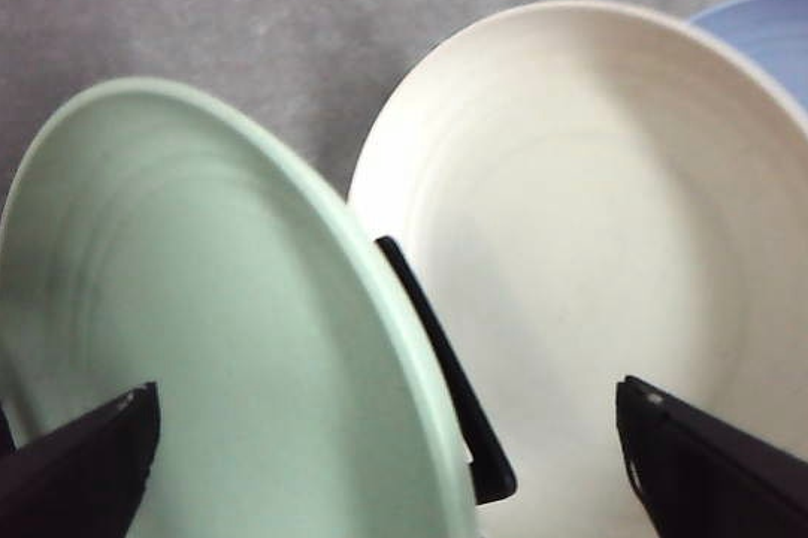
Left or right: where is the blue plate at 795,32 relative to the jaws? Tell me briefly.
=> The blue plate at 795,32 lies to the gripper's right.
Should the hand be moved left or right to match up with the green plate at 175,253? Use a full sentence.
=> To center on the green plate at 175,253, the arm must translate left.
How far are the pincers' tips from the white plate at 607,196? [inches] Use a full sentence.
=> Measured from the fingertips, the white plate at 607,196 is 5.3 in away.
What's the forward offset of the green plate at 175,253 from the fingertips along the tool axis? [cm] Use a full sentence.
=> Ignoring sideways offset, the green plate at 175,253 is ahead of the fingertips along the gripper's axis by 5.8 cm.
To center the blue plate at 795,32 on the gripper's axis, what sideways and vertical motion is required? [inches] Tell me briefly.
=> Shift 7.3 in right and 2.5 in up.
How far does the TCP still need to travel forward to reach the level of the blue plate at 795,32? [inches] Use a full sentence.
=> Ignoring sideways offset, the blue plate at 795,32 is ahead of the fingertips along the gripper's axis by 8.5 in.
